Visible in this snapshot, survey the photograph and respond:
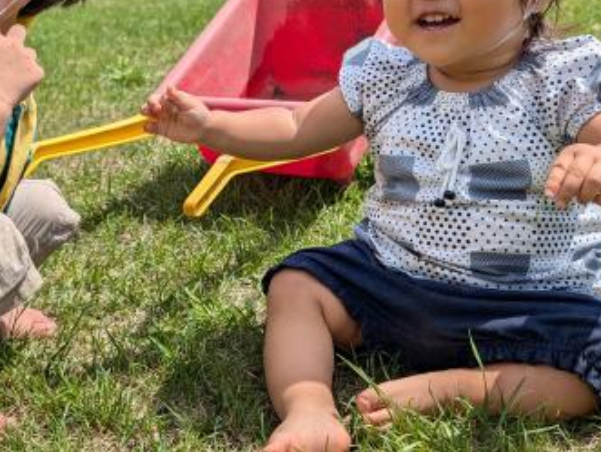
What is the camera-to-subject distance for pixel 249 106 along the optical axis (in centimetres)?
234

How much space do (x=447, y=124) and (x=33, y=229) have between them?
92 centimetres

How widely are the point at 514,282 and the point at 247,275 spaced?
769 millimetres

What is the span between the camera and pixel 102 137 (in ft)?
7.72

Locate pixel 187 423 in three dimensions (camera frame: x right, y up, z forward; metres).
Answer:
(-0.20, -0.35, 1.69)

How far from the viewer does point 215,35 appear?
3.25 m

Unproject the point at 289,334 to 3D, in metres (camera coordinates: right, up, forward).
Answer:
(-0.02, -0.20, 1.76)

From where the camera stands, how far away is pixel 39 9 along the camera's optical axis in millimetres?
1968

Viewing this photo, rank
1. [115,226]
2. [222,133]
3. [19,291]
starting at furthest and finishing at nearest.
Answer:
[115,226]
[222,133]
[19,291]

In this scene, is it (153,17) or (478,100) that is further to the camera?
(153,17)

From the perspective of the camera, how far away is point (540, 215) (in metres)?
1.75

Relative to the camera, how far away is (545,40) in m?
1.79

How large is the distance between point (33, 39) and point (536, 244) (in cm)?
513

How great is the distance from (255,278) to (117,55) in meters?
3.45

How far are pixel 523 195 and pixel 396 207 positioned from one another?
0.24m

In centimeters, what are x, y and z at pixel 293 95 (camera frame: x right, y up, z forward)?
(-3, 52, 376)

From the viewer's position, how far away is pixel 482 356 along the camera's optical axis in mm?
1737

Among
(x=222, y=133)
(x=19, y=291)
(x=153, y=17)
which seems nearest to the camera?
(x=19, y=291)

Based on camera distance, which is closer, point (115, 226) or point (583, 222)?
point (583, 222)

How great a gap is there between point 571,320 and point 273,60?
2.38 m

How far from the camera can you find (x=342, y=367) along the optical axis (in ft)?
6.17

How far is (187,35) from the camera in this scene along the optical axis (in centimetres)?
618

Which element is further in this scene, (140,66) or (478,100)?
(140,66)
